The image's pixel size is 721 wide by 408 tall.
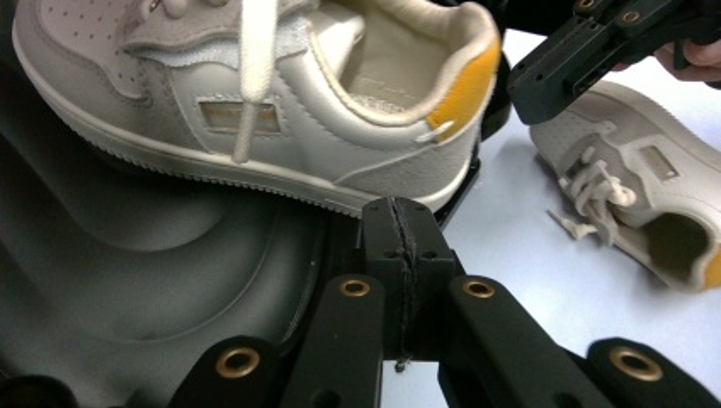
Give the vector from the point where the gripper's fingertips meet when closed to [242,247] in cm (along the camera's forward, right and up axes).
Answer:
(2.8, -5.5, -0.9)

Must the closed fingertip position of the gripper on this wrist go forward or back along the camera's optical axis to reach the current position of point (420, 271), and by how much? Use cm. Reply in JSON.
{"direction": "back", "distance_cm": 3.8}

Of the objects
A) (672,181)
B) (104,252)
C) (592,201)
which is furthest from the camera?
(592,201)

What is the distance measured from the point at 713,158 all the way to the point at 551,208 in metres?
0.091

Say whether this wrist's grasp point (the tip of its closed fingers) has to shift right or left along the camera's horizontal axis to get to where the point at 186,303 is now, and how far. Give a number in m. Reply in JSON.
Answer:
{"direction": "left", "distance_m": 0.072}

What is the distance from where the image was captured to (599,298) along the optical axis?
0.228 metres

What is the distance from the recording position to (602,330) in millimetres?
216

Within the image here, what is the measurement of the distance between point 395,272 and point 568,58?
0.405 feet

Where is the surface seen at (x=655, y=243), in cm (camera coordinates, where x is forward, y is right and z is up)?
(23.7, 19.1, -2.6)

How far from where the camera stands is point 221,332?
130 mm

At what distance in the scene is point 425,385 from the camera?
206 mm

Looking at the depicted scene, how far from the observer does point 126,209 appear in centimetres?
13.3

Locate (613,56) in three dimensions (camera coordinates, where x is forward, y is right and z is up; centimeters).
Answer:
(14.5, 10.0, 5.9)

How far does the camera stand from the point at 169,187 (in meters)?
0.139

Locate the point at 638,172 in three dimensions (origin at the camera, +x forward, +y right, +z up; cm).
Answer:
(21.4, 16.2, 1.9)

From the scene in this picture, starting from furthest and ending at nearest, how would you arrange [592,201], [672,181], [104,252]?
[592,201] > [672,181] > [104,252]

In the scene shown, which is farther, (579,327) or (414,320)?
(579,327)

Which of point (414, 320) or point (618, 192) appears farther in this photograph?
point (618, 192)

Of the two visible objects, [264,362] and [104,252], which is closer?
[264,362]

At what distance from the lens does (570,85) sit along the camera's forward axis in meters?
0.148

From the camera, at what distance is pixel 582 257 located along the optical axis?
9.69 inches

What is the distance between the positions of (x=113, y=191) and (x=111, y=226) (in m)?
0.013

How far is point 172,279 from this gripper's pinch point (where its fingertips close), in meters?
0.081

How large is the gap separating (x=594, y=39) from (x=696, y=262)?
0.464ft

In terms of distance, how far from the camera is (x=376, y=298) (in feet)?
0.214

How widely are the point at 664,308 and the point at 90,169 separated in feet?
0.999

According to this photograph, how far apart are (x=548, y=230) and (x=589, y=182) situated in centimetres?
4.2
